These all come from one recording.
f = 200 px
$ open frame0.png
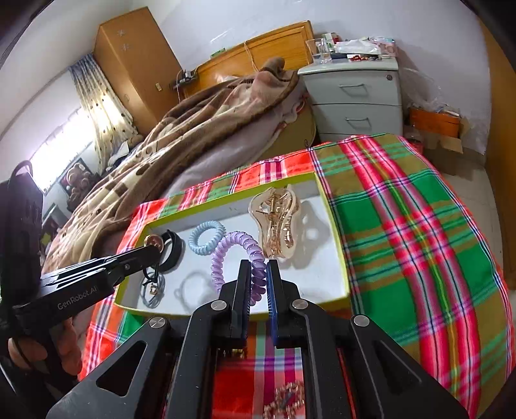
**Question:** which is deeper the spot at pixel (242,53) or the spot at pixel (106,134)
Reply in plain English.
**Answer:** Depth comparison of the spot at pixel (242,53) and the spot at pixel (106,134): the farther is the spot at pixel (106,134).

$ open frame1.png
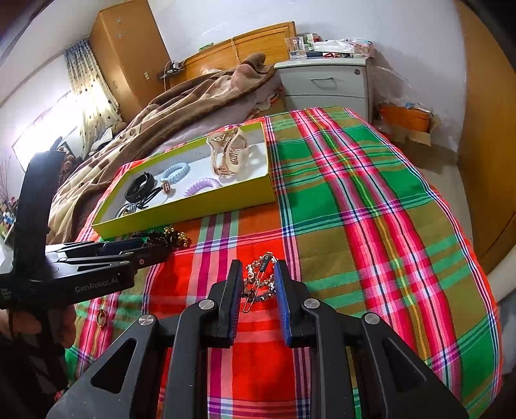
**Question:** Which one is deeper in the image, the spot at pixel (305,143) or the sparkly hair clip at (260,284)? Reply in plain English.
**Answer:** Of the sparkly hair clip at (260,284) and the spot at pixel (305,143), the more remote from the camera is the spot at pixel (305,143).

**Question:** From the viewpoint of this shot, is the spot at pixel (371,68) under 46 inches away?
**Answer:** Yes

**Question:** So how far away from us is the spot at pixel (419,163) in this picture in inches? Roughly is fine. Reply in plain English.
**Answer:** The depth at the spot at pixel (419,163) is 31 inches.

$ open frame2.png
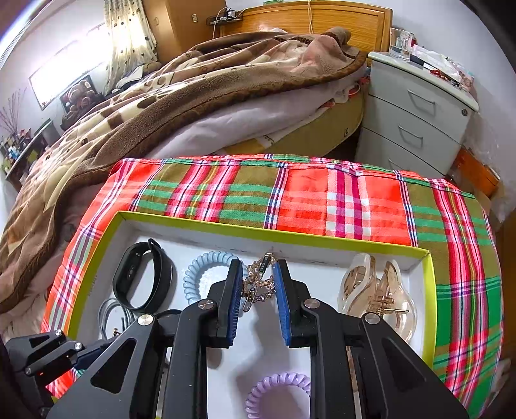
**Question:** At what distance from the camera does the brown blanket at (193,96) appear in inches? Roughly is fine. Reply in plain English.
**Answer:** The brown blanket at (193,96) sits 14 inches from the camera.

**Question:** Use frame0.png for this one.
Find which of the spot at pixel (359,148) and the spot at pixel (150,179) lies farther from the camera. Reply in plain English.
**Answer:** Between the spot at pixel (359,148) and the spot at pixel (150,179), the greater distance from the camera belongs to the spot at pixel (150,179).

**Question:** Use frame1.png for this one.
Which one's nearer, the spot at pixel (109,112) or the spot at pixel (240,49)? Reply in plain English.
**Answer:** When the spot at pixel (109,112) and the spot at pixel (240,49) are compared by distance to the camera, the closer is the spot at pixel (240,49).

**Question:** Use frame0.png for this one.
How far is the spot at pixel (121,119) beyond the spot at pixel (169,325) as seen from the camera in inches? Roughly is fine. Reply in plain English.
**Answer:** The spot at pixel (121,119) is farther from the camera than the spot at pixel (169,325) by 70 inches.

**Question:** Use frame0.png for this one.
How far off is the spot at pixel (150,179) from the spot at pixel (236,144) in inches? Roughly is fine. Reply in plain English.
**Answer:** The actual distance between the spot at pixel (236,144) and the spot at pixel (150,179) is close to 11 inches.

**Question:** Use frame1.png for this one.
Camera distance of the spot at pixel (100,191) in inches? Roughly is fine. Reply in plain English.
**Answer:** The camera sees the spot at pixel (100,191) at a depth of 18 inches.

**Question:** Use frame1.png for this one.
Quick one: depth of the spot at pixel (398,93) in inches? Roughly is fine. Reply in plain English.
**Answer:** The distance between the lens and the spot at pixel (398,93) is 27 inches.

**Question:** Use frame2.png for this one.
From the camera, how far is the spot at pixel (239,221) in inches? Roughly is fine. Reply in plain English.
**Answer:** The z-distance from the camera to the spot at pixel (239,221) is 7 inches.

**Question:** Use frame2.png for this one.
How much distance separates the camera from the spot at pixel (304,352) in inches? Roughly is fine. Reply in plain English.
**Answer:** Measured from the camera, the spot at pixel (304,352) is 4 inches away.

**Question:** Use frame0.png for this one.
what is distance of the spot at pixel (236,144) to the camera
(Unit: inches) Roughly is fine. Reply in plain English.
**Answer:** Looking through the camera, the spot at pixel (236,144) is about 23 inches away.

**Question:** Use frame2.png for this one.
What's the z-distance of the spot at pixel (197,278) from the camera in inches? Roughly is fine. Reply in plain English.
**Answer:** The depth at the spot at pixel (197,278) is 6 inches.

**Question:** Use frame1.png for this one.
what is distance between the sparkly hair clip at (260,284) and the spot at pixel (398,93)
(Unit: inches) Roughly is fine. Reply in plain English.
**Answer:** The segment joining the sparkly hair clip at (260,284) and the spot at pixel (398,93) has a length of 45 inches.

